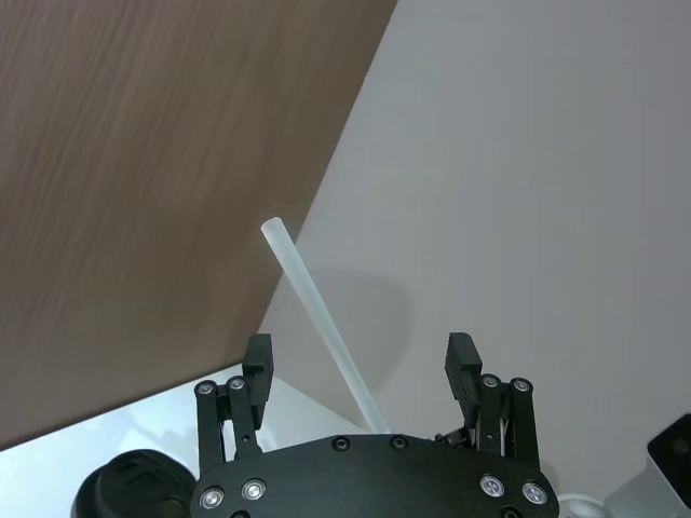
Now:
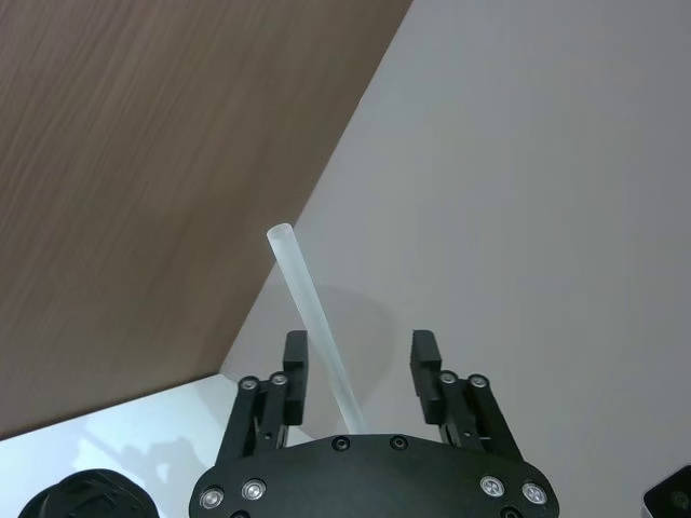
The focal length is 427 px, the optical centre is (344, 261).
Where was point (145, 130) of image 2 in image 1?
[155, 134]
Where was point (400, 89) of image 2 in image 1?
[398, 70]
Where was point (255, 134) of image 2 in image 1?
[259, 128]
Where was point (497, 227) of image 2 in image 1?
[503, 200]
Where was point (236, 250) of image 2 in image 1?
[251, 242]
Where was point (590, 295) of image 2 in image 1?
[600, 260]
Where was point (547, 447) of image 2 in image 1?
[567, 411]
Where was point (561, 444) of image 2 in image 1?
[580, 407]
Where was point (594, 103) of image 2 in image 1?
[594, 67]
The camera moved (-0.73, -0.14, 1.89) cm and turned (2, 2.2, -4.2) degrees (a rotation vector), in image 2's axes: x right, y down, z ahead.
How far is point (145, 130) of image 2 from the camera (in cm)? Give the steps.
Same point in image 1: (155, 134)
Lens distortion: small
Without the rotation = (155, 134) rotated by (-2, -2.2, 4.2) degrees = (147, 134)
Disparity in y = 134 - 130 = 4 px, too small to triangulate
Depth ≈ 38.4 cm
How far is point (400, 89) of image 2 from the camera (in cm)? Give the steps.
Same point in image 1: (398, 70)
Lens distortion: small
Without the rotation = (398, 70) rotated by (-2, -2.2, 4.2) degrees = (394, 92)
Disparity in x = 394 - 400 = -6 px, too small to triangulate
Depth ≈ 69.8 cm
